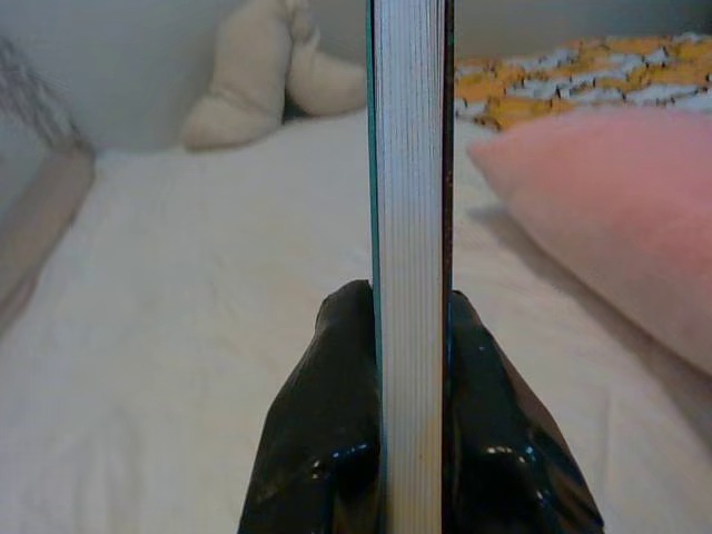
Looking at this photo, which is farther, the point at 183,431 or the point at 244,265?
the point at 244,265

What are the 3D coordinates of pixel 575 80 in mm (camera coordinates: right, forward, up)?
(492, 1028, 425)

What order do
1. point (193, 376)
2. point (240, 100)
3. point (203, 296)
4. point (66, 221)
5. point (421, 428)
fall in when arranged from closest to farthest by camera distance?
point (421, 428) < point (193, 376) < point (203, 296) < point (66, 221) < point (240, 100)

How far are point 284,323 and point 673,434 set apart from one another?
0.344 m

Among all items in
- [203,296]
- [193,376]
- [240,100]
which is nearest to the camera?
[193,376]

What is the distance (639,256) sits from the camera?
326mm

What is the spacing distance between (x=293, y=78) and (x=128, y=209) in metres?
0.510

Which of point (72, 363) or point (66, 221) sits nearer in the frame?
point (72, 363)

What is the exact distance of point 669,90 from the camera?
86.0 centimetres

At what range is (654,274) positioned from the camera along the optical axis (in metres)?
0.313

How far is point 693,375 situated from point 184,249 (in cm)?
61.0

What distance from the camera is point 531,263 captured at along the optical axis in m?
0.492

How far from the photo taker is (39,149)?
3.002ft

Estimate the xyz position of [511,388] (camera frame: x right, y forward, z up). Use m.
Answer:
(0.021, 0.064, -0.017)

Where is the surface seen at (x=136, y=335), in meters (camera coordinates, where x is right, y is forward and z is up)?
(-0.247, 0.506, -0.075)

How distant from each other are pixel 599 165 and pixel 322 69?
0.849 metres

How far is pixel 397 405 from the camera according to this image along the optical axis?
64 millimetres

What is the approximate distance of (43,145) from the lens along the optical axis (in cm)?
94.4

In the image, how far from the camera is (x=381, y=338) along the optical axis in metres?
0.066

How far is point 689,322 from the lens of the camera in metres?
0.286

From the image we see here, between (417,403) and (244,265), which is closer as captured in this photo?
(417,403)

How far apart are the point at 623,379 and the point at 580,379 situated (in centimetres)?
3.2

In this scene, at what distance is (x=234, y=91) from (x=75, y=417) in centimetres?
84.0
